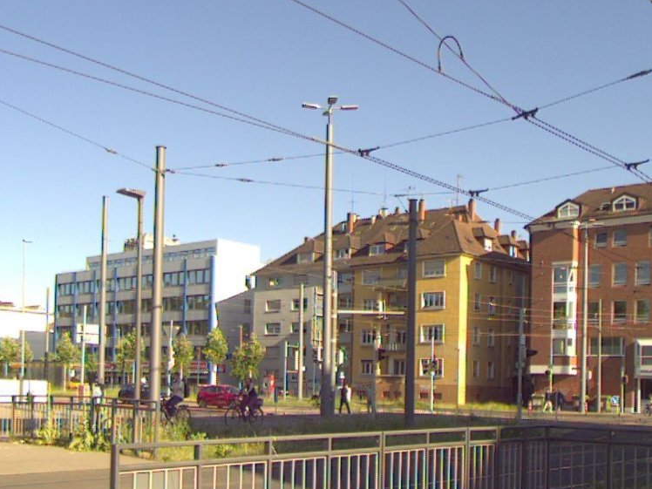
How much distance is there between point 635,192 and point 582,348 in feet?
47.9

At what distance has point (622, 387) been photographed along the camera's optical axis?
77.7 m

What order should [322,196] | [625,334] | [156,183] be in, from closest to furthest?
[156,183]
[322,196]
[625,334]

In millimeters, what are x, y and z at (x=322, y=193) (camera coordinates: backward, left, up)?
(-41257, 206, 2223)

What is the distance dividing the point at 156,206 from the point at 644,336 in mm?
66156

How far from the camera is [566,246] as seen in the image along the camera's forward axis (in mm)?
81875

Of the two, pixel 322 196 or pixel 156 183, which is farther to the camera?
pixel 322 196

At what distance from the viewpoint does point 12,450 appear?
1407 cm

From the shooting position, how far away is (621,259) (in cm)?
7951

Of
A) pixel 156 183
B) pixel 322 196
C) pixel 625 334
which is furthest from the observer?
pixel 625 334

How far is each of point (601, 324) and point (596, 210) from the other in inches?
397

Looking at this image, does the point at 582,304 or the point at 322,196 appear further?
the point at 582,304

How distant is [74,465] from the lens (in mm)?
12488

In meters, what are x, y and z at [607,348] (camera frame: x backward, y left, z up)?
(-79.21, -25.20, -9.20)

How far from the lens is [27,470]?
11.6m

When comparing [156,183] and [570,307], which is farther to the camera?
[570,307]

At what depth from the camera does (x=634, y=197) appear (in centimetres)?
8151

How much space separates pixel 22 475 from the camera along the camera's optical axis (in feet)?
36.5

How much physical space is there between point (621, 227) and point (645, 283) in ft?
17.5

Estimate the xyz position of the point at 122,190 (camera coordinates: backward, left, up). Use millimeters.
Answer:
(-15747, 3745, 945)

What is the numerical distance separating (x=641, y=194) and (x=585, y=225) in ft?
18.1

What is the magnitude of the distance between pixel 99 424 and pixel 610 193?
241 feet

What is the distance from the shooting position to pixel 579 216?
270 ft
